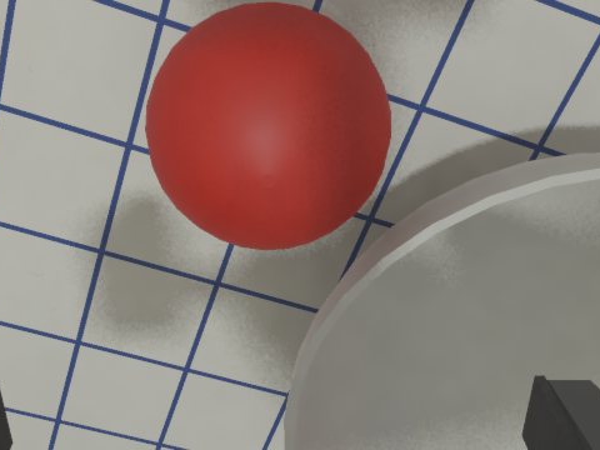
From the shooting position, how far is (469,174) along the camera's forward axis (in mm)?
239

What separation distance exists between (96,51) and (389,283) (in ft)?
0.40

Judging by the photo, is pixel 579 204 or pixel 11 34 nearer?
pixel 11 34

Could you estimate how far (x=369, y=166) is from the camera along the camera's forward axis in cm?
17.6

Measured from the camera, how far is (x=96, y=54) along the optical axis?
0.705 feet

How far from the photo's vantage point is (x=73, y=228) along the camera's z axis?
0.24 m

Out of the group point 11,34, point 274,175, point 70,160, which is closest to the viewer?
point 274,175

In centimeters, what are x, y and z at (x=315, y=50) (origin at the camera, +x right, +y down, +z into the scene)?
(0.4, -4.1, 16.6)

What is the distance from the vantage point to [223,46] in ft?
0.54

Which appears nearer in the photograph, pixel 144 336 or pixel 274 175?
pixel 274 175

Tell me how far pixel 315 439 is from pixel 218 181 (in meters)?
0.12

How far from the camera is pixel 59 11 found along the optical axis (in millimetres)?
208

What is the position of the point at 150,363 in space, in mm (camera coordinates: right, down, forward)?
(-59, 54, 274)

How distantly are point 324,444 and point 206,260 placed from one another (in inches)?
3.08

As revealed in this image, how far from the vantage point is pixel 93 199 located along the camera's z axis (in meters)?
0.24

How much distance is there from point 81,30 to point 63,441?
17.4cm

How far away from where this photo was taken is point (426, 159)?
0.774 ft
